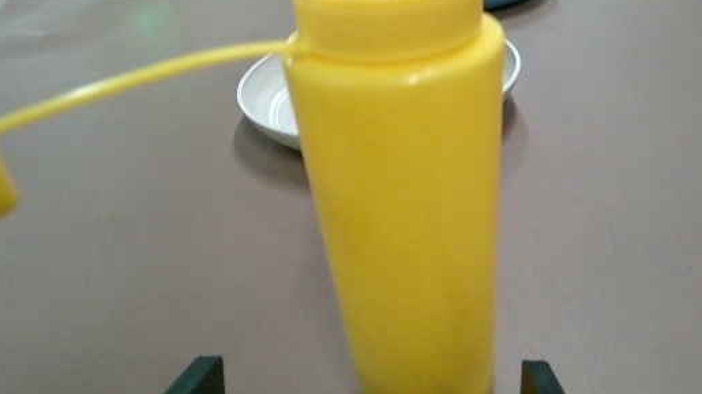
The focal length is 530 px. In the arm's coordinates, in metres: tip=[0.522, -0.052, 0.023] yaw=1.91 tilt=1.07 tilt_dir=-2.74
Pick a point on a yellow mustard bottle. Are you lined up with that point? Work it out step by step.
Yellow mustard bottle: pixel (395, 56)
Spot straight below the gripper: (377, 372)
Offset right in the image ≈ 0.019 m
Offset up in the image ≈ -0.012 m (as if seen from straight overhead; perspective puts the point's pixel above the landing spot)
Image right, in the arm's axes = (cos(yaw), sin(yaw)) = (cos(1.91), sin(1.91)) = (-0.333, 0.943)
Image up, in the arm's axes = (-sin(yaw), cos(yaw)) = (-0.943, -0.333)
Move = offset right · image right + offset up · image up = 0.019 · (-0.333, 0.943) + (-0.012) · (-0.943, -0.333) = (0.005, 0.022) m
Goal = tip + move = (0.522, -0.052) + (0.005, 0.022) = (0.527, -0.030) m
Distance to move = √(0.005² + 0.022²) = 0.023 m
Lined up (within 0.02 m)? 0.023 ≥ 0.02, so no
